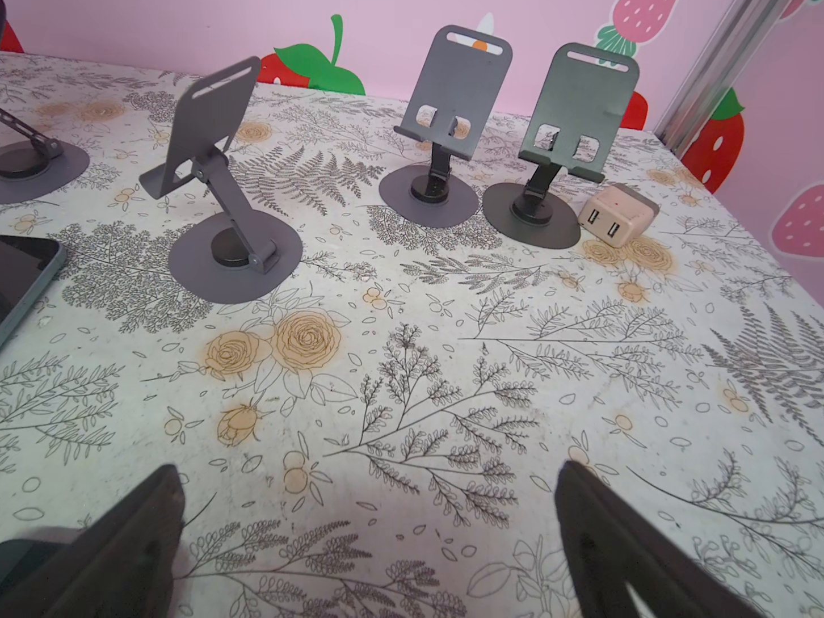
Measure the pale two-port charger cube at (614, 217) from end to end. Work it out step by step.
Actual span ≈ 4.7 cm
Edge pixels: (600, 240), (633, 190)
Span in the image = sqrt((633 - 600)^2 + (240 - 190)^2) = 60 px
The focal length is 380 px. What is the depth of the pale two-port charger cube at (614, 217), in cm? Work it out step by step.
Depth = focal length * actual span / span in the image = 380 * 4.7 / 60 = 29.8 cm
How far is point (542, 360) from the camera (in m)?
0.229
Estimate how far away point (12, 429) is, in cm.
17.4
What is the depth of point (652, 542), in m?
0.067
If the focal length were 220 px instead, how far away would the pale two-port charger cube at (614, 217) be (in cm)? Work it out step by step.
Depth = focal length * actual span / span in the image = 220 * 4.7 / 60 = 17.2 cm
